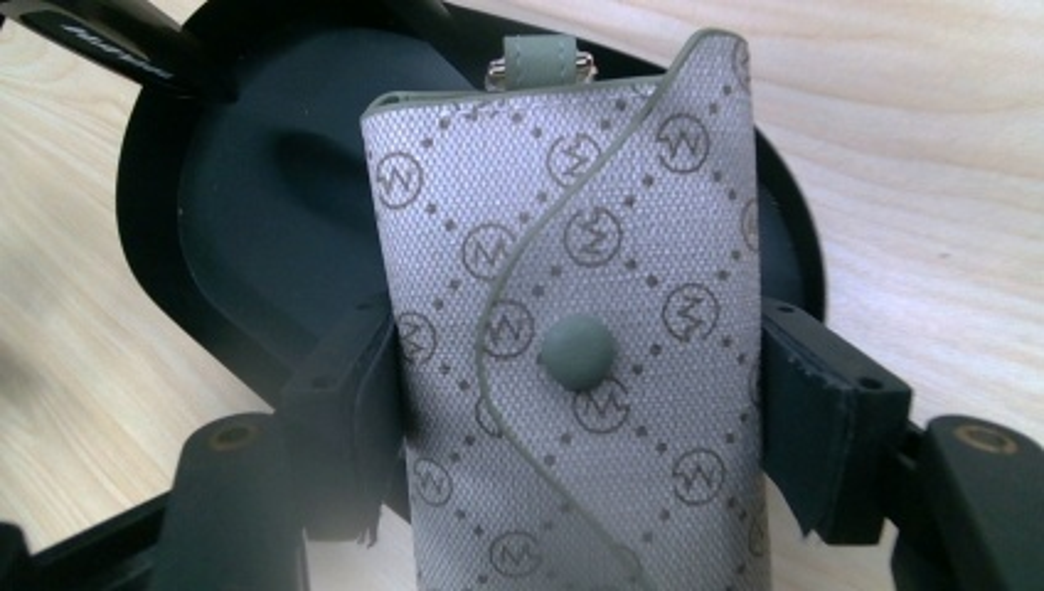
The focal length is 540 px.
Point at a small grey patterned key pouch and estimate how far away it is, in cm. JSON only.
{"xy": [567, 193], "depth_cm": 7.6}
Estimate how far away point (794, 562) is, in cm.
14.4
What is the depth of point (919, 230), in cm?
14.5
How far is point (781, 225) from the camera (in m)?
0.15
